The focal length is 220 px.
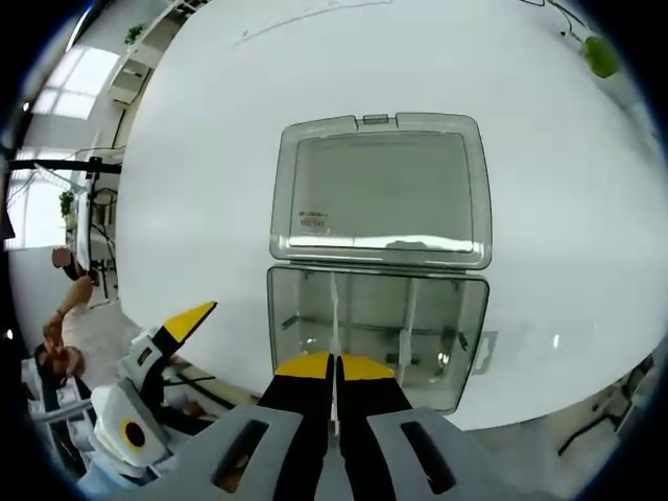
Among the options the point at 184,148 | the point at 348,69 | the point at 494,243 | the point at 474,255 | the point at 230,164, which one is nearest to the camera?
the point at 474,255

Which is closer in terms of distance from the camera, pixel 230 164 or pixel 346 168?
pixel 346 168

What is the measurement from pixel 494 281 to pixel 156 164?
21.26 inches

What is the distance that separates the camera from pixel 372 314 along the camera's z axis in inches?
7.36

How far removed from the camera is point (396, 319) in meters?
0.181

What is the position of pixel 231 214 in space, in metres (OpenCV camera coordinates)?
(-0.119, -0.047, 0.230)

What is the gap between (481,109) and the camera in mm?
140

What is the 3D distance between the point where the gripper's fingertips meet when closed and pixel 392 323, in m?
0.073

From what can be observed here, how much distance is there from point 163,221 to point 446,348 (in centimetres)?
42.6

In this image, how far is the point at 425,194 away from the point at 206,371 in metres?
0.381

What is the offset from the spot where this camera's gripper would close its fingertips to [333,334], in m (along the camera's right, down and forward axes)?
(-0.005, 0.012, 0.071)

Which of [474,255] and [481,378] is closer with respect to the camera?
[474,255]

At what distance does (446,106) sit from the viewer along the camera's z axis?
0.152 m

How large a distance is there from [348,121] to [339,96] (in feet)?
0.203

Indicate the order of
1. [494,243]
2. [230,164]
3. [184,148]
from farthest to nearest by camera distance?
[184,148], [230,164], [494,243]

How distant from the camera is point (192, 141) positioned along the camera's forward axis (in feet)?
0.830

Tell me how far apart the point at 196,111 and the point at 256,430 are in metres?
0.408

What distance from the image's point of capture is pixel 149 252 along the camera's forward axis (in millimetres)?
307

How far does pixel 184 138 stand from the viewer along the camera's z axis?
0.261m

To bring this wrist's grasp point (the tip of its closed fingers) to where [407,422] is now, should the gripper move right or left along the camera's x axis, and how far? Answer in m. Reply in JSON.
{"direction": "right", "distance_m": 0.019}

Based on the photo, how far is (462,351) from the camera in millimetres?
140

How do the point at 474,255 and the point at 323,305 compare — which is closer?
the point at 474,255

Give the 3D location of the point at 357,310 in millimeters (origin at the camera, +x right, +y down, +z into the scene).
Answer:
(20, 49, 191)

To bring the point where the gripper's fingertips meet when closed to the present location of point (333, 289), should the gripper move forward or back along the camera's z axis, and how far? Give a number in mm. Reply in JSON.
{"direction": "forward", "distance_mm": 71}

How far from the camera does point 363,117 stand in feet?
0.484

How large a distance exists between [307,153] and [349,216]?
6.5 centimetres

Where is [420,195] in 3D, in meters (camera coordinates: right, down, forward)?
(0.062, -0.043, 0.147)
